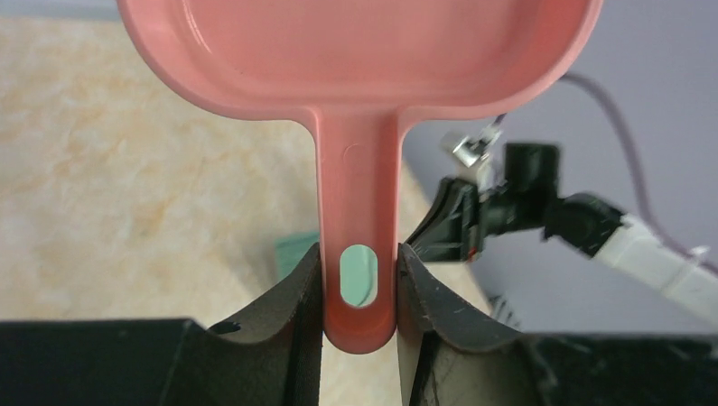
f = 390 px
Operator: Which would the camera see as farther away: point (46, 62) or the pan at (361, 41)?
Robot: point (46, 62)
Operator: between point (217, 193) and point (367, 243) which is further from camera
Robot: point (217, 193)
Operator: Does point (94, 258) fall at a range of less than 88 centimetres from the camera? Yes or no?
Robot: yes
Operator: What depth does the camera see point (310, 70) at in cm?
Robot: 13.9 centimetres
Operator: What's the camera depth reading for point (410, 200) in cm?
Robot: 80.3 centimetres
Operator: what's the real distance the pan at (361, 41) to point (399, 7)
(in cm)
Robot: 1.7 centimetres
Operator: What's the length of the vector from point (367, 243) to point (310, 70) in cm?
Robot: 6.4 centimetres
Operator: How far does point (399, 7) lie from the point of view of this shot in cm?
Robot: 13.3 centimetres
